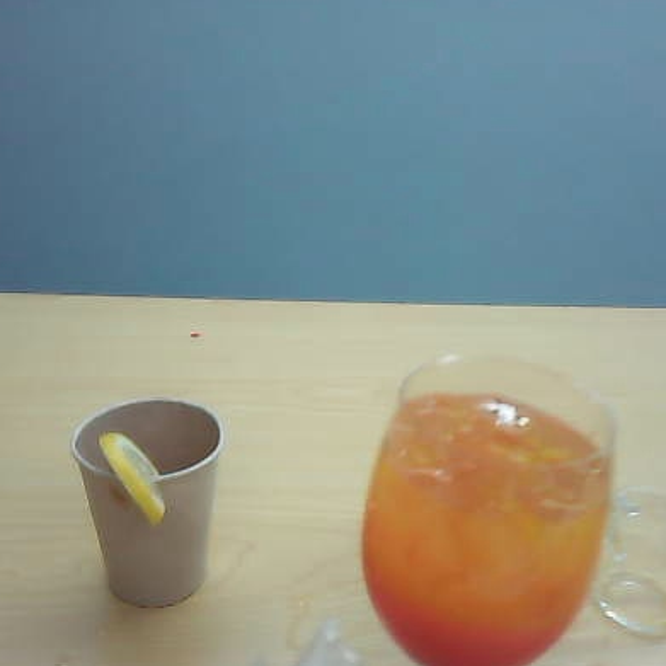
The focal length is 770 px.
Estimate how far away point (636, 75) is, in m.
1.798
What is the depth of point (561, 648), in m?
0.417
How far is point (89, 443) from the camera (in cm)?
39.5
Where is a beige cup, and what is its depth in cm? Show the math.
Position in the image: (154, 564)
Endpoints: (147, 401), (147, 605)
Size in pixels = 605 - 401 = 204 px
Physical size ≈ 10.9 cm
Depth = focal length * physical size / size in pixels = 770 * 10.9 / 204 = 41.1 cm
